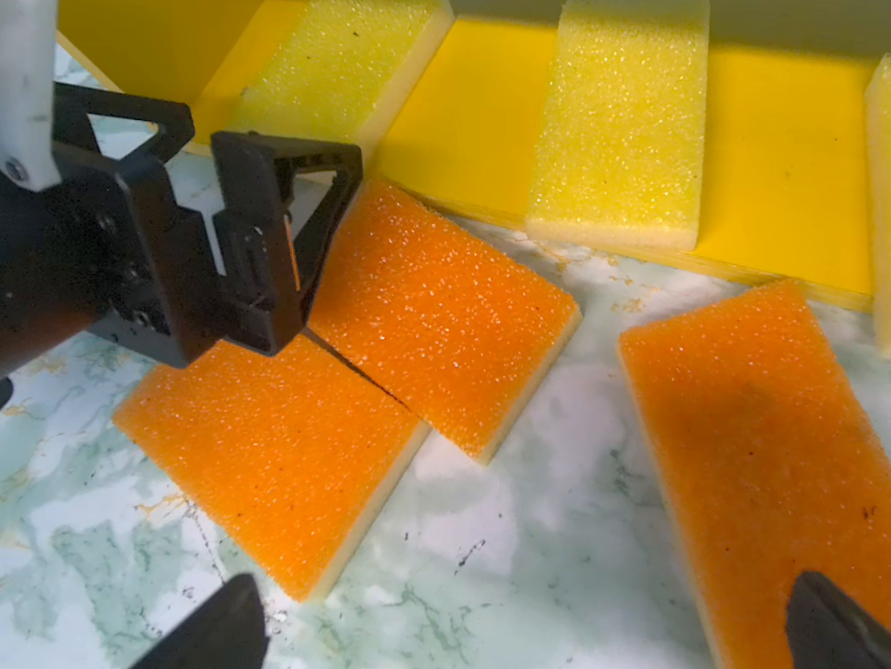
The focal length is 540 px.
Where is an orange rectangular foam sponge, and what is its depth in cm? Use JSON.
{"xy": [783, 493], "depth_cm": 17.3}
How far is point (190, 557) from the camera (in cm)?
21.7
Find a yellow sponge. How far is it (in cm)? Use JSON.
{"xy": [333, 87], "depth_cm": 26.4}
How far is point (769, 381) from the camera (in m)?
0.188
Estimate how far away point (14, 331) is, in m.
0.150
